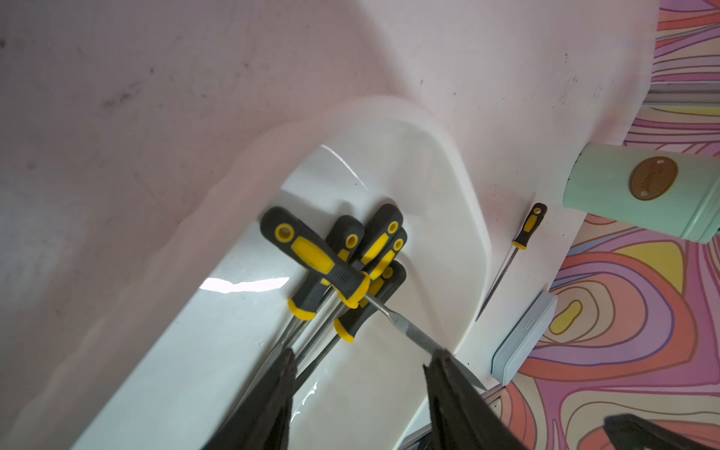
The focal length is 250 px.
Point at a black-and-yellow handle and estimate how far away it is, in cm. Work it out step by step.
Pixel: (283, 228)
Edge pixels: (305, 267), (325, 242)
Apparent span = √((325 − 305)² + (267 − 242)²) = 32 px
Physical span ≈ 1.5 cm
Depth = focal length × physical span / apparent span = 250 × 1.5 / 32 = 11.7 cm
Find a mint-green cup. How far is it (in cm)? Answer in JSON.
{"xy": [608, 167], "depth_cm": 36.9}
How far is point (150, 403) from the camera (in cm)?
11.9
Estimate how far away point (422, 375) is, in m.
0.16
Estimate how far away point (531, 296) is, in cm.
50.5
